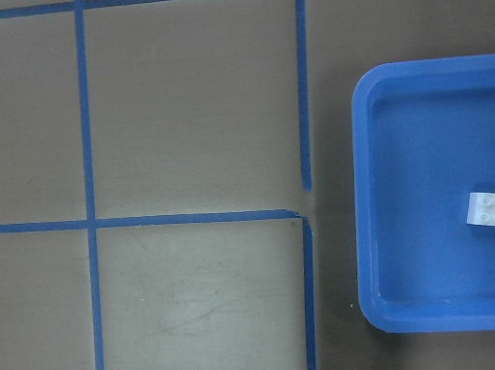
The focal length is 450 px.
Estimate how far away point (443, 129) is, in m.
0.463
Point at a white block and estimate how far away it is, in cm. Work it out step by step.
Pixel: (489, 208)
Edges: (488, 224), (490, 192)
Span in pixels = sqrt((490 - 488)**2 + (224 - 192)**2) = 32 px
True span ~ 3.2 cm
Depth = focal length * true span / span in pixels = 450 * 3.2 / 32 = 45.0 cm
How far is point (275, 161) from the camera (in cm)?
48.0
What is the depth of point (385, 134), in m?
0.467
